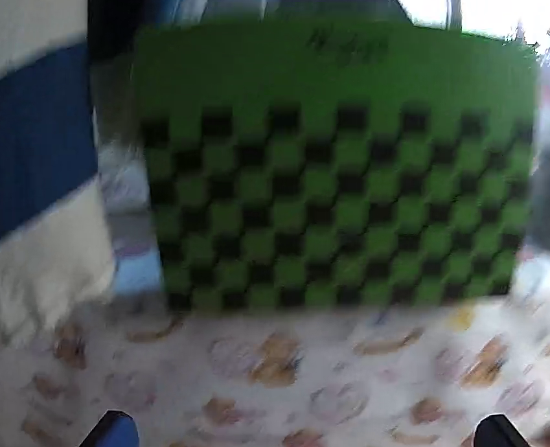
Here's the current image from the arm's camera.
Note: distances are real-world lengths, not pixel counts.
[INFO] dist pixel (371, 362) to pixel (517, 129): 5.8 in
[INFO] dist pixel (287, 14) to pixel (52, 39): 3.9 in
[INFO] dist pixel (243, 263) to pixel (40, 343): 6.1 in
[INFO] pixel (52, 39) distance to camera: 5.4 in
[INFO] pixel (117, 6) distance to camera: 7.1 in
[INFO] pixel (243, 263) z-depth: 6.9 in
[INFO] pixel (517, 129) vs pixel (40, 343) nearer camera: pixel (517, 129)
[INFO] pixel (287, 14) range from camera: 5.6 in
